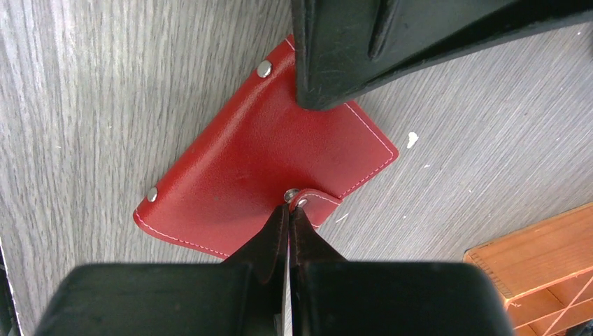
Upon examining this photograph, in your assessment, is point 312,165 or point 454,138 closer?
point 312,165

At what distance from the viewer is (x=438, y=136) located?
0.173m

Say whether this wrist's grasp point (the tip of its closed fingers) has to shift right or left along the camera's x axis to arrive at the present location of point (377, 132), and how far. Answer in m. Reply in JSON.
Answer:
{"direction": "right", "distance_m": 0.041}

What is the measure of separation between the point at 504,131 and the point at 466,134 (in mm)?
30

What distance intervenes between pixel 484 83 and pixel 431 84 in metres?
0.034

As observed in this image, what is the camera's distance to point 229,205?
14.0 cm

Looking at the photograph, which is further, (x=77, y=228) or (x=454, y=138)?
(x=454, y=138)

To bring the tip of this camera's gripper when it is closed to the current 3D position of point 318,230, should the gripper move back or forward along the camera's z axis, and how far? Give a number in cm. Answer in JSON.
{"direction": "forward", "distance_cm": 4.8}

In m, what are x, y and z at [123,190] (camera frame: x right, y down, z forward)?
(-0.079, 0.008, 0.141)

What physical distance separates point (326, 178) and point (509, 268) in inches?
8.26

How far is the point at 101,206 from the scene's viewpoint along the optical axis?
143 millimetres

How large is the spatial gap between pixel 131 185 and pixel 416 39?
0.131m

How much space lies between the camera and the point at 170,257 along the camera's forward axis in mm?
177

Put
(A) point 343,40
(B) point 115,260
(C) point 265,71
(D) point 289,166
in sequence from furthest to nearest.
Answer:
(B) point 115,260 > (D) point 289,166 > (C) point 265,71 > (A) point 343,40

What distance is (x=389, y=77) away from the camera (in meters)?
0.095

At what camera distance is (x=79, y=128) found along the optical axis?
0.388 feet

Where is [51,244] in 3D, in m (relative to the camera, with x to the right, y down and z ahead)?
(-0.120, 0.036, 0.149)

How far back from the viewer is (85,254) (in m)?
0.159

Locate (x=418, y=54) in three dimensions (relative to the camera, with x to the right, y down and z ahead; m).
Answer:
(0.036, -0.034, 0.087)

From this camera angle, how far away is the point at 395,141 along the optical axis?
0.168m

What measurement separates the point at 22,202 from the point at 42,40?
0.245ft

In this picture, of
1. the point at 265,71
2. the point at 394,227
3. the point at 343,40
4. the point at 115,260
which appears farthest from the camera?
the point at 394,227

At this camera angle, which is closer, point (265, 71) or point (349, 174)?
point (265, 71)

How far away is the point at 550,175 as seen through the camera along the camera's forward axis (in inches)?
9.11

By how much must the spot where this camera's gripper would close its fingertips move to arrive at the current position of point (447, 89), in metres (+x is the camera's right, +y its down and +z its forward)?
(0.083, -0.061, 0.005)

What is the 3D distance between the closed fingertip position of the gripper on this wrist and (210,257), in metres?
0.068

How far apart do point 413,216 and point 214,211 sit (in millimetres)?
146
